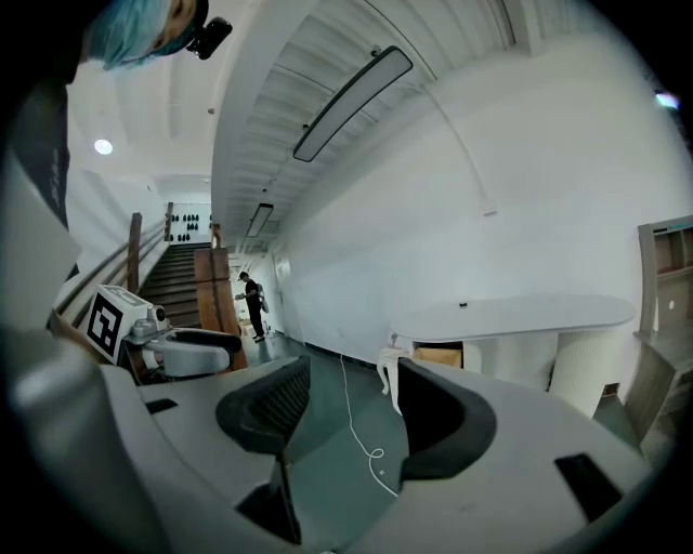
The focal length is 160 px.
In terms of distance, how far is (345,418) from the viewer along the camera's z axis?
100.1 centimetres

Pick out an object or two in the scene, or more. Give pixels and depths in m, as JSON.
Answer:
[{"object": "drawer", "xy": [439, 355], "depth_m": 0.706}]

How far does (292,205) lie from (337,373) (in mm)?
2816

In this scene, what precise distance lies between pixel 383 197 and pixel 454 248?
2.541 feet

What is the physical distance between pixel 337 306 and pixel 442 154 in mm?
1898

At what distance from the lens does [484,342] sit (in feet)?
2.109

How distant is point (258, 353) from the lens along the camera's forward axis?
266.0cm

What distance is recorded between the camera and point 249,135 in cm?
118.9

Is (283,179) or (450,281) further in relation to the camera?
(283,179)

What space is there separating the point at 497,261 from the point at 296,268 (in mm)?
2763

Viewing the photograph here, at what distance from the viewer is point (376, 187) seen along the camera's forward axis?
145.0cm

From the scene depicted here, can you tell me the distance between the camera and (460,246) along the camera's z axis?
3.224 feet

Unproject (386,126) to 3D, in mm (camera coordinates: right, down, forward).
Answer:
(366, -1495, 1271)

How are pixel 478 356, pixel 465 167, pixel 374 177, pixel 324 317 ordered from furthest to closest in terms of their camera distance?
pixel 324 317 > pixel 374 177 > pixel 465 167 > pixel 478 356

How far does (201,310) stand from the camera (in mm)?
566

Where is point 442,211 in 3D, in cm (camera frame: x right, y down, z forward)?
(67.3, -46.6, 104.7)

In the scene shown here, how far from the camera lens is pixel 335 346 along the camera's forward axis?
2152mm

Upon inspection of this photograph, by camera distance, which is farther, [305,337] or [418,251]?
[305,337]
